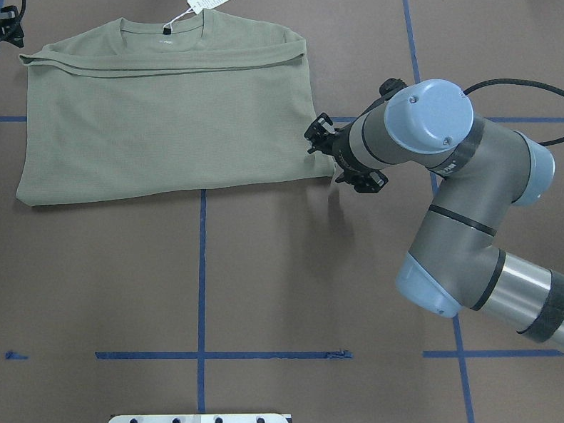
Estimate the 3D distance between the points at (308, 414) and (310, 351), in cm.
8.7
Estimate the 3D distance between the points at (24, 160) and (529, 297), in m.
0.75
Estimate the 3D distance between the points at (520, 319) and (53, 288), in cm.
63.8
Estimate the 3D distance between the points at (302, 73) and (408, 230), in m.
0.33
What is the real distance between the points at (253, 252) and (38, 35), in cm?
58.4
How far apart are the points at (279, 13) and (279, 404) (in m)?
0.70
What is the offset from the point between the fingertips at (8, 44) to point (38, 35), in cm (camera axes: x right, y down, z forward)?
-0.2, -5.6, 14.2
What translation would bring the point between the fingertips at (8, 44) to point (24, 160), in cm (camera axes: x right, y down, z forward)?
1.0, 18.7, 4.3
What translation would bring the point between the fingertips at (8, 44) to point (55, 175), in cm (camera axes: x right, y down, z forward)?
7.2, 21.3, 1.6
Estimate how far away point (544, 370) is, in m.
0.76
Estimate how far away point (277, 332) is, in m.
0.77
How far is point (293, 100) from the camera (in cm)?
89.0
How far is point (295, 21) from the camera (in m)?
0.98
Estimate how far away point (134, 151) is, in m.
0.86
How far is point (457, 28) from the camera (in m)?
0.98
